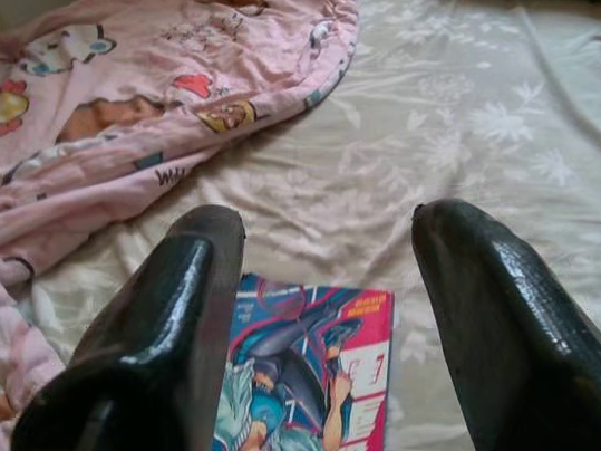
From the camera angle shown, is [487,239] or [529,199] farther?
[529,199]

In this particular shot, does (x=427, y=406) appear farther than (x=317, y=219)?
No

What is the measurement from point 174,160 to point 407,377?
1.142ft

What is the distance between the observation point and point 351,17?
81.0 cm

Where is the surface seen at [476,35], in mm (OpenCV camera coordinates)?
(307, -331, 765)

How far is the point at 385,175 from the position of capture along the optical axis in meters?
0.524

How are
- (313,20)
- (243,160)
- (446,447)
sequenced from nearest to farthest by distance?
(446,447) → (243,160) → (313,20)

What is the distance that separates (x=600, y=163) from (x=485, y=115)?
6.10 inches

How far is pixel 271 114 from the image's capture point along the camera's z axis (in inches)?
22.78

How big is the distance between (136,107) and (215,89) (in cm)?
11.2

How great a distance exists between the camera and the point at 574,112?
0.583m

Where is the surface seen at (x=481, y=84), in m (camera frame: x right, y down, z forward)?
(0.268, -0.210, 0.653)

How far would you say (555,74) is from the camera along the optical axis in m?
0.654

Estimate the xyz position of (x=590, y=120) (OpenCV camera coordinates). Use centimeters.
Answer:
(38.1, -13.9, 56.8)

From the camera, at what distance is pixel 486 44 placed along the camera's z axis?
0.741m

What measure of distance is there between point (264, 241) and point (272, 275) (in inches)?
1.83

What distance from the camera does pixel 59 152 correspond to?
515mm

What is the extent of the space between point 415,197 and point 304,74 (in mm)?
287

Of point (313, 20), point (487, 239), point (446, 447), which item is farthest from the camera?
point (313, 20)

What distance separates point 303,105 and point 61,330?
0.401 metres

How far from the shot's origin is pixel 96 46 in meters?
0.786

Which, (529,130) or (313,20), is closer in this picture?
(529,130)

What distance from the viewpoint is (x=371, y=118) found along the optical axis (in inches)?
24.02
